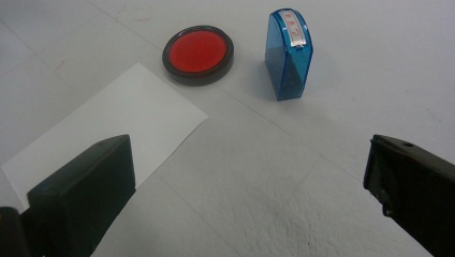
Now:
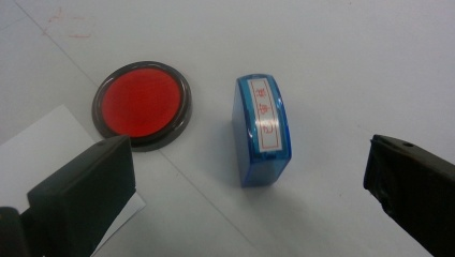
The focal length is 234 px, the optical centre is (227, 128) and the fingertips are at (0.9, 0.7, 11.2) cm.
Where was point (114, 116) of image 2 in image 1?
[179, 62]
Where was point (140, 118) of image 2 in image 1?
[198, 61]
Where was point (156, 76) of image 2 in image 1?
[205, 34]
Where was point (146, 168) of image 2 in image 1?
[206, 95]
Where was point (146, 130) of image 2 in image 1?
[204, 67]
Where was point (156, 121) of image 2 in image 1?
[210, 61]
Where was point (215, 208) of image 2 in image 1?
[259, 115]
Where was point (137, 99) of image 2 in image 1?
[194, 50]
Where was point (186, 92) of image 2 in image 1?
[229, 42]
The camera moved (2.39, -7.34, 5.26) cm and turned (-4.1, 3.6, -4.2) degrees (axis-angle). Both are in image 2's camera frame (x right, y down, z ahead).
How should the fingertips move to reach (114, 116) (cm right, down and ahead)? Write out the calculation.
Match in image 1: (179, 62)
Lens distortion: small
Without the rotation = (179, 62) rotated by (4.1, -3.6, 4.2) degrees = (168, 38)
Disparity in y = 38 − 116 = -78 px
Pixels from centre = 38 − 128 = -90 px
Depth = (focal length × move down − pixels from centre × move ahead) / disparity = (234 × (-7.34) − (-90) × 5.26) / (-78) = (-1717.56 − (-473.4)) / (-78) = -1244.16 / (-78) = 16.0 cm
Right of the camera = (x − centre x) × depth / focal length = (114 − 227) × 16.0 / 234 = -7.7 cm
Down from the camera = (y − centre y) × depth / focal length = (116 − 128) × 16.0 / 234 = -0.8 cm
Offset = (right, down, depth) − fingertips = (-7.7, -0.8, 16.0) − (0.9, 0.7, 11.2) = (-8.6, -1.5, 4.8) cm
If I closed now, would that point be between the fingertips? no
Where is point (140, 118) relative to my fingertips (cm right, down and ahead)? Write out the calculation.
Match in image 1: (198, 61)
Lens distortion: small
Without the rotation = (198, 61) rotated by (4.1, -3.6, 4.2) degrees = (188, 39)
Disparity in y = 39 − 118 = -79 px
Pixels from centre = 39 − 128 = -89 px
Depth = (focal length × move down − pixels from centre × move ahead) / disparity = (234 × (-7.34) − (-89) × 5.26) / (-79) = (-1717.56 − (-468.14)) / (-79) = -1249.42 / (-79) = 15.8 cm
Right of the camera = (x − centre x) × depth / focal length = (140 − 227) × 15.8 / 234 = -5.9 cm
Down from the camera = (y − centre y) × depth / focal length = (118 − 128) × 15.8 / 234 = -0.7 cm
Offset = (right, down, depth) − fingertips = (-5.9, -0.7, 15.8) − (0.9, 0.7, 11.2) = (-6.8, -1.4, 4.6) cm
If I closed now, would that point be between the fingertips? no
